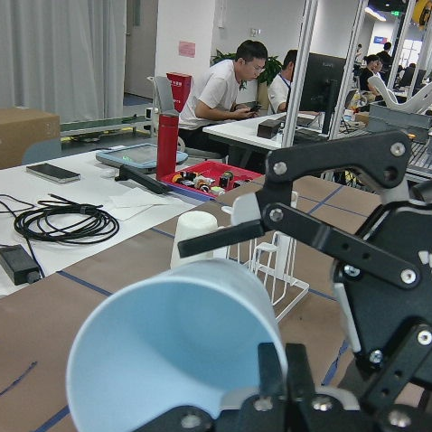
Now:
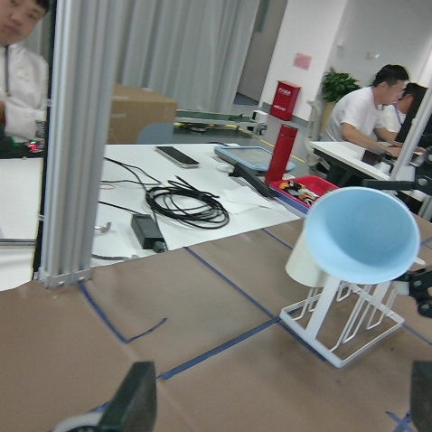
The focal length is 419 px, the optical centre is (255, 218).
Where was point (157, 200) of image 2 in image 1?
[30, 225]
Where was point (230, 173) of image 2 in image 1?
[116, 178]
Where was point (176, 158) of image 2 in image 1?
[52, 175]
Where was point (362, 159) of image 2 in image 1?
[258, 134]
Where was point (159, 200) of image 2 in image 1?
[32, 225]
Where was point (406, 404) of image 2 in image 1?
[320, 376]
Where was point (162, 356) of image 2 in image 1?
[31, 410]
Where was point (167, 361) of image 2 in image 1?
[38, 415]
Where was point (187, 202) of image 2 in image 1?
[66, 220]
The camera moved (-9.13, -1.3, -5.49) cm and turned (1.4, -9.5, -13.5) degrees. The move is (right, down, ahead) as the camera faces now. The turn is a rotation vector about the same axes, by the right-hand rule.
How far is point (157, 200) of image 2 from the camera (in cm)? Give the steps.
Match in image 1: (30, 225)
Lens distortion: small
With the camera's turn undone = (30, 225) rotated by (-1.4, 9.5, 13.5) degrees = (115, 193)
Parallax in x = 115 - 157 = -42 px
Pixels from centre = 115 - 255 = -140 px
Depth = (focal length * move right - pixels from centre * move ahead) / parallax = (419 * (-9.13) - (-140) * (-5.49)) / (-42) = (-3825.47 - 768.6) / (-42) = -4594.07 / (-42) = 109.4 cm
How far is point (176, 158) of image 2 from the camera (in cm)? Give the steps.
Match in image 1: (52, 175)
Lens distortion: small
With the camera's turn undone = (52, 175) rotated by (-1.4, 9.5, 13.5) degrees = (145, 152)
Parallax in x = 145 - 176 = -31 px
Pixels from centre = 145 - 255 = -110 px
Depth = (focal length * move right - pixels from centre * move ahead) / parallax = (419 * (-9.13) - (-110) * (-5.49)) / (-31) = (-3825.47 - 603.9) / (-31) = -4429.37 / (-31) = 142.9 cm
